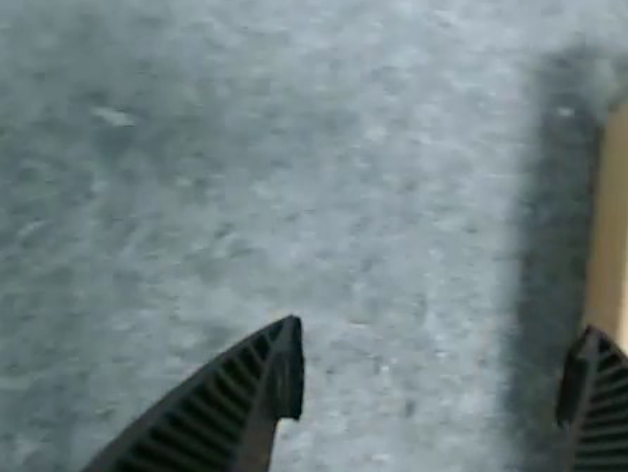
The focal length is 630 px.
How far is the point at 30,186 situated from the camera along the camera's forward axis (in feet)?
0.776

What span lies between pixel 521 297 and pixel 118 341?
0.467 feet

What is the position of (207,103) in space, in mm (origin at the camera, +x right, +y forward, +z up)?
(-38, 231, 48)

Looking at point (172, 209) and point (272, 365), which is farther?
point (172, 209)

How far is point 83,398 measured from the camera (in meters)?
0.231

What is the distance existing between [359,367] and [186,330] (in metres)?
0.062

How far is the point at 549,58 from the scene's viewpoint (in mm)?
220

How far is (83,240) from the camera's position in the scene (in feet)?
0.767

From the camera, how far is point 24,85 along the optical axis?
9.39 inches

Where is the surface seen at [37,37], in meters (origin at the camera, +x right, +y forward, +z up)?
(-0.101, 0.239, 0.073)

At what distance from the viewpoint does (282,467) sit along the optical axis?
0.223 metres

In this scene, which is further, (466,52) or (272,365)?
(466,52)

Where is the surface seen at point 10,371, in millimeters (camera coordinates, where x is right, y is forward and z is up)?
(-107, 234, -48)

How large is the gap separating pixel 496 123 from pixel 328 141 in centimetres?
6.0

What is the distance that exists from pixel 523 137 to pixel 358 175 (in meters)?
0.060

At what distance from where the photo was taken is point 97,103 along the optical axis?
235mm

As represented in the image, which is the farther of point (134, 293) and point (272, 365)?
point (134, 293)

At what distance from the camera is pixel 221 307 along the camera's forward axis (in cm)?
22.7

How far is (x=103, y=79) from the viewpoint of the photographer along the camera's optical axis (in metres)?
0.235

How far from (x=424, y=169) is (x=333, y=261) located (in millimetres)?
46

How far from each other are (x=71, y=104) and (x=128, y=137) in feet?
0.081
